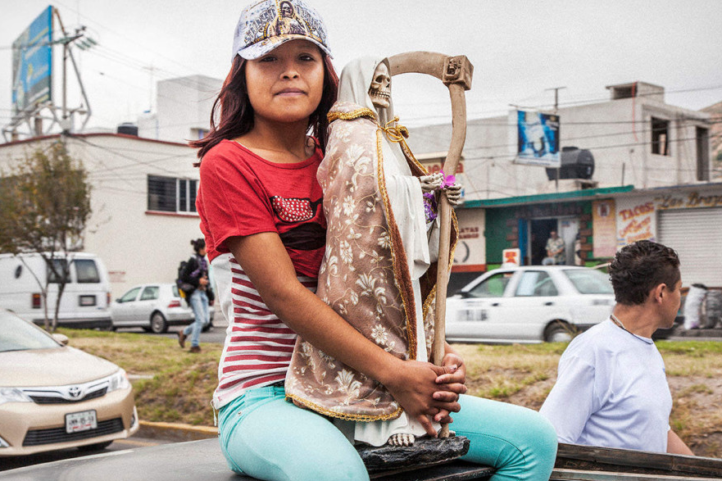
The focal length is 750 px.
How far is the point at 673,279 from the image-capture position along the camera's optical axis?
10.7 feet

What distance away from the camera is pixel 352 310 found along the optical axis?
1.85 meters

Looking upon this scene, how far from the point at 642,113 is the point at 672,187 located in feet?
23.4

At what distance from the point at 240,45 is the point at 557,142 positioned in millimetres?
29757

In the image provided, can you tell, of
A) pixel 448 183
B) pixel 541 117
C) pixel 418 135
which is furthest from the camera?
pixel 418 135

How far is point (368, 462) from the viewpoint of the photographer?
179cm

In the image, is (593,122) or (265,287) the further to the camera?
(593,122)

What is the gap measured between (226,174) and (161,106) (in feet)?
130

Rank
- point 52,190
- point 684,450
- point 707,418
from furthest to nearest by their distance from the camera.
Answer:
point 52,190, point 707,418, point 684,450

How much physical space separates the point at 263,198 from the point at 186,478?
75 centimetres

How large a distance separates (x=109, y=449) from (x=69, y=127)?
23538 mm

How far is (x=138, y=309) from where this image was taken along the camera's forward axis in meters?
22.0

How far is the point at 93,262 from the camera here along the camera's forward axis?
808 inches

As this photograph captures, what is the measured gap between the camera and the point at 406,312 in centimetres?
188

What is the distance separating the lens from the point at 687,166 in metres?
33.8

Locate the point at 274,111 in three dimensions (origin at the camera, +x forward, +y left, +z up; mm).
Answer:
(2125, 246, 365)

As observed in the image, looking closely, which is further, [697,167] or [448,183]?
[697,167]

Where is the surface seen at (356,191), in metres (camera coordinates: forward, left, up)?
(1.88, 0.01, 0.12)

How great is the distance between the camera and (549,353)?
8.82 metres

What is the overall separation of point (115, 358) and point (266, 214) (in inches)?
403

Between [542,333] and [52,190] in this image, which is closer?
[542,333]

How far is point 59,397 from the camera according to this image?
675 cm

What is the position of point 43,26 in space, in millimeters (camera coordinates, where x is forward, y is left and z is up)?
(33176, 14100, 9486)
